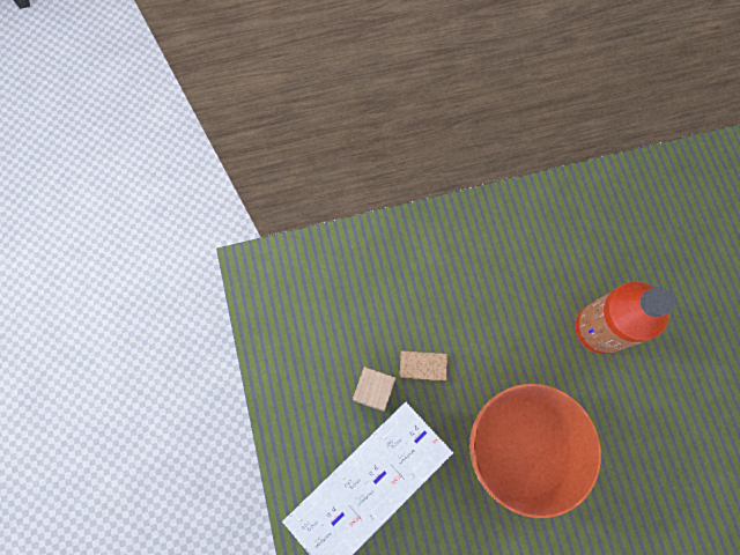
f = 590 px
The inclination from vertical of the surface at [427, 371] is 90 degrees.
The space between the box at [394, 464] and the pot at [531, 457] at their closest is 2.2 centimetres.
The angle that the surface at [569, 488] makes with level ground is 76 degrees.
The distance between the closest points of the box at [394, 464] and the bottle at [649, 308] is 22.6 centimetres.
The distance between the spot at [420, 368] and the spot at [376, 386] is 7.0 centimetres.
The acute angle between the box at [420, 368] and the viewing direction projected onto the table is 87 degrees.
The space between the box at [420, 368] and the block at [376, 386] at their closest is 0.7 centimetres.
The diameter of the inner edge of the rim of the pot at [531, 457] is 13.9 centimetres.
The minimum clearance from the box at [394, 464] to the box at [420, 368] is 3.4 centimetres.
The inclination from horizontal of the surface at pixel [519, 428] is 0 degrees.
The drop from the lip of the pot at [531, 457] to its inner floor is 6.2 centimetres.
